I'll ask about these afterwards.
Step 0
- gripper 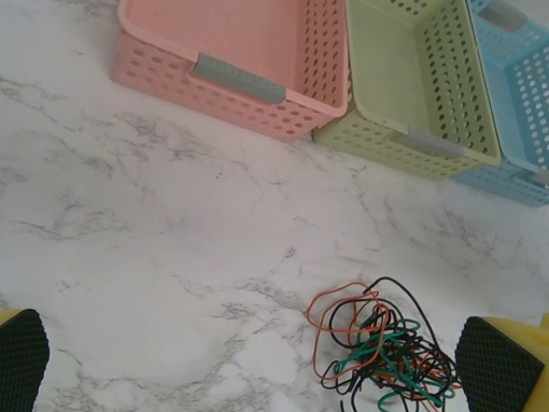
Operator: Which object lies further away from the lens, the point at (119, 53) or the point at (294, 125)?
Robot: point at (294, 125)
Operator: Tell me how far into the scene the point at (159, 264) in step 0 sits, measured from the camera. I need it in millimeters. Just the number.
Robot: 336
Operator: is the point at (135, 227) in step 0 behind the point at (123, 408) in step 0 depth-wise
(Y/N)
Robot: Y
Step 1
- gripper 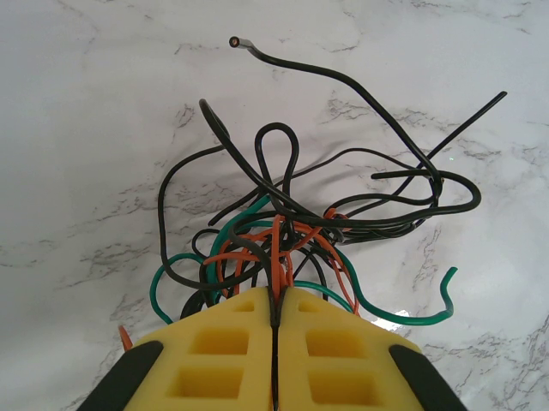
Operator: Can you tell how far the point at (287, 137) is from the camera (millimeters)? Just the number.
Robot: 187
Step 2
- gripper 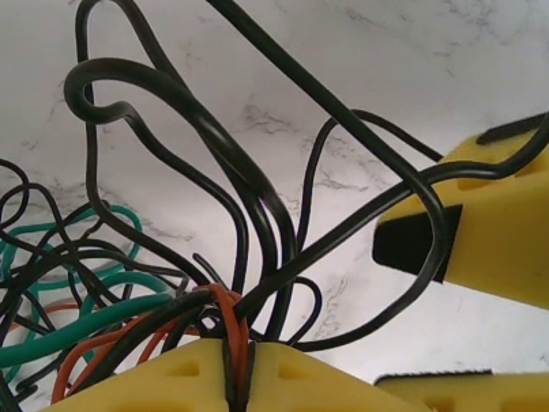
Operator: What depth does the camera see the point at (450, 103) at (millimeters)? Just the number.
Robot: 348
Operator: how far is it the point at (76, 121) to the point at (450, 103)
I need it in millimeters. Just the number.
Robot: 241
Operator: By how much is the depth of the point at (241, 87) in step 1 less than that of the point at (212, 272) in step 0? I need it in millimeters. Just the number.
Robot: 173
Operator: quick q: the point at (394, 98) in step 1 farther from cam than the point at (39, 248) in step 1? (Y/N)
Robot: Y
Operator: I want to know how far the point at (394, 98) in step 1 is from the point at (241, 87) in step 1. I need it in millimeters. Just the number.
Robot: 95
